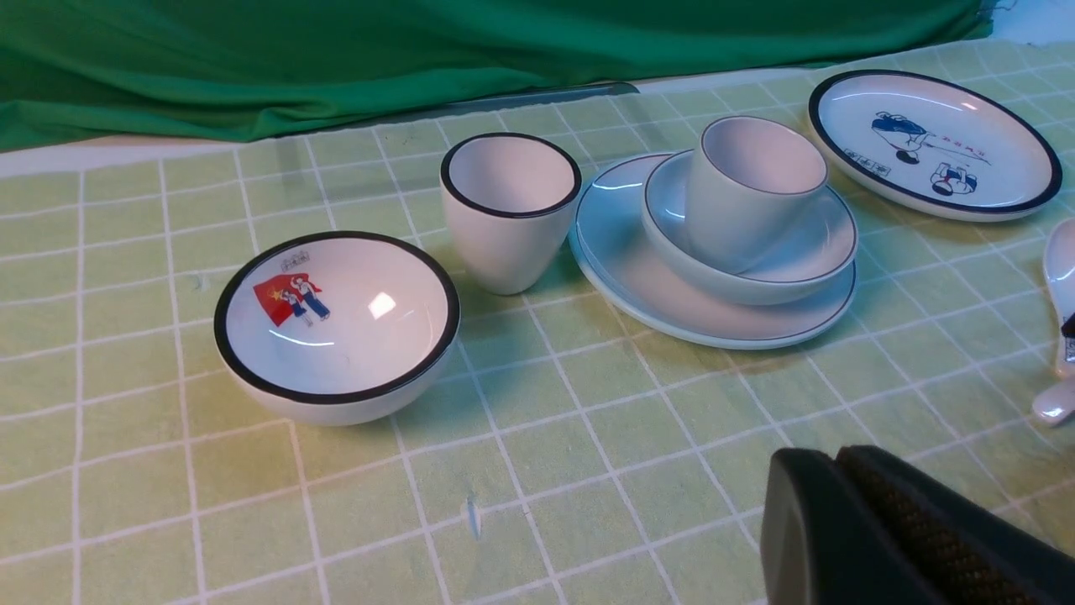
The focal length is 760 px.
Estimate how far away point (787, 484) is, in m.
0.11
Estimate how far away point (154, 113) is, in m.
0.52
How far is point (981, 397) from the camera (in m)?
0.43
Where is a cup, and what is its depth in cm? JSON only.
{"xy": [759, 170], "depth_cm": 44.4}
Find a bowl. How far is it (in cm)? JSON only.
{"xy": [338, 309], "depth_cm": 40.9}
